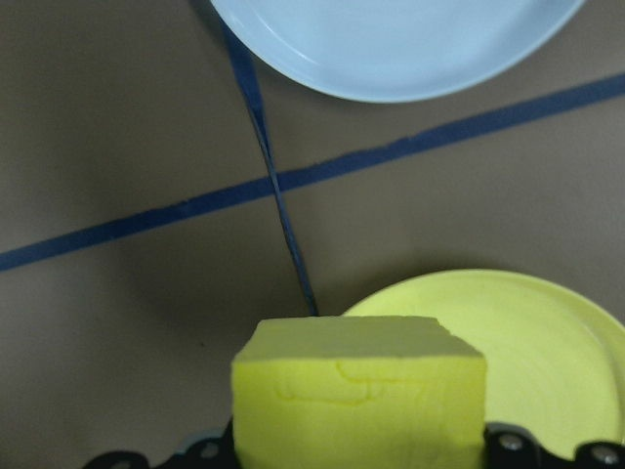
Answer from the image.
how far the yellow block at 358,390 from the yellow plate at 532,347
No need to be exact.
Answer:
~16 centimetres
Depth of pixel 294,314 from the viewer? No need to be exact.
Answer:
~25 centimetres
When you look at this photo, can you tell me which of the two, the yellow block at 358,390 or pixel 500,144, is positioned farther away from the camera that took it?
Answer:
pixel 500,144
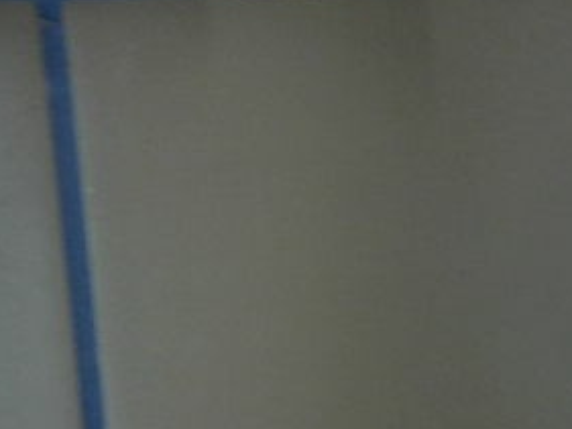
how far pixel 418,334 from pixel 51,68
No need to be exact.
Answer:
~18 centimetres
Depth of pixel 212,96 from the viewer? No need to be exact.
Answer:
~39 centimetres
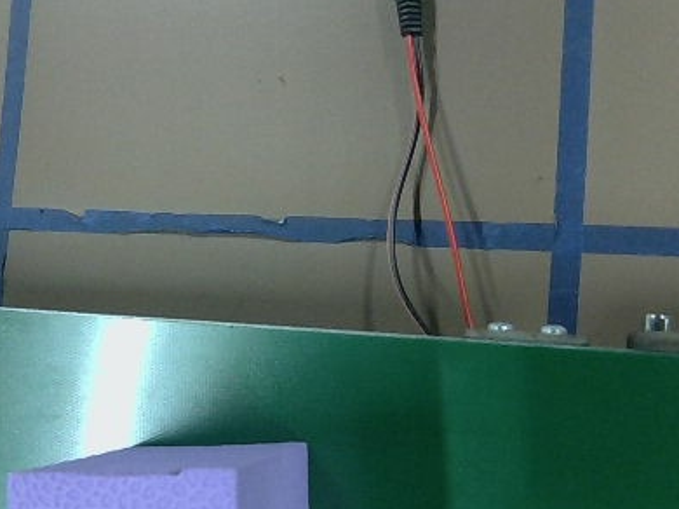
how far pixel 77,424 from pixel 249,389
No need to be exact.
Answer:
~6 centimetres
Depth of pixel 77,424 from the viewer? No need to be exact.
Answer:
~25 centimetres
